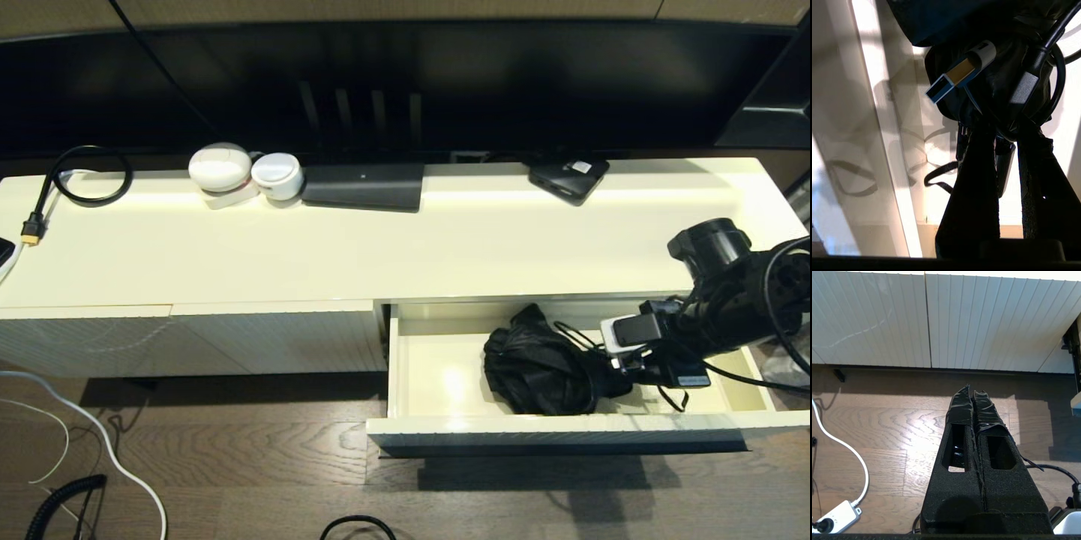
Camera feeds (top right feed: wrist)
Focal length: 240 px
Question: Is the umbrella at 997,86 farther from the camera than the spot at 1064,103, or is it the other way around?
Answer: the spot at 1064,103

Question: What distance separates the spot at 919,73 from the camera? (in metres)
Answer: 0.211 metres

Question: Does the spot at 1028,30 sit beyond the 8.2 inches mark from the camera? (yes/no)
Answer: no

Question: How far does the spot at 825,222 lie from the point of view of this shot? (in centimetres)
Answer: 13.2 centimetres

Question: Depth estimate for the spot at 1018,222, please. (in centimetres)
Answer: 29.5 centimetres

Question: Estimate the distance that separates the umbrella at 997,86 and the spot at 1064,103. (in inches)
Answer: 4.5 inches

